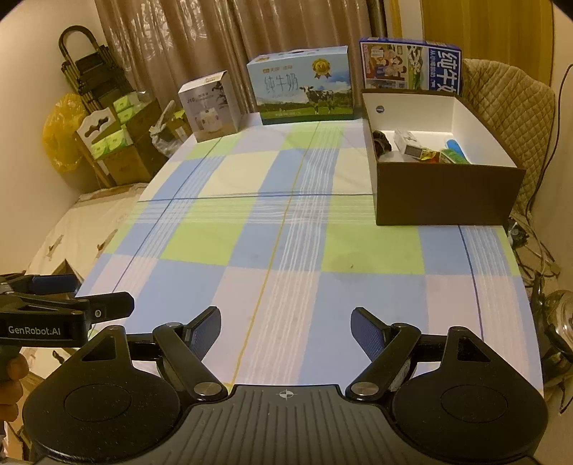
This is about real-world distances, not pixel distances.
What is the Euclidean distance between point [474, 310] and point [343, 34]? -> Approximately 154.7cm.
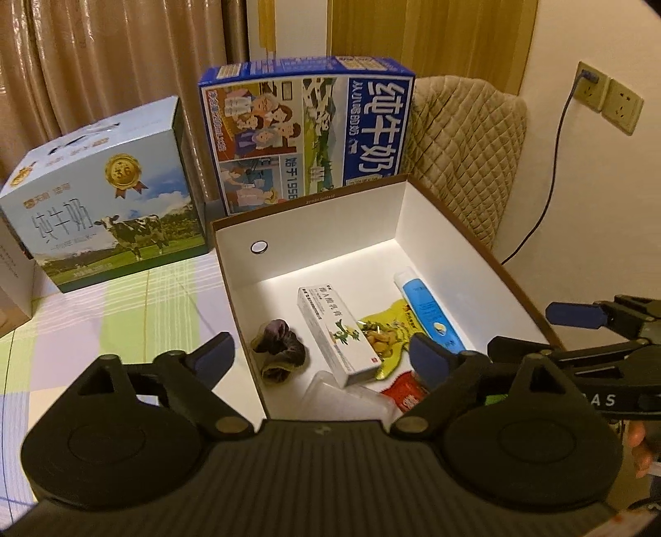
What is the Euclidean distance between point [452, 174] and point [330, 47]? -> Approximately 35.4cm.
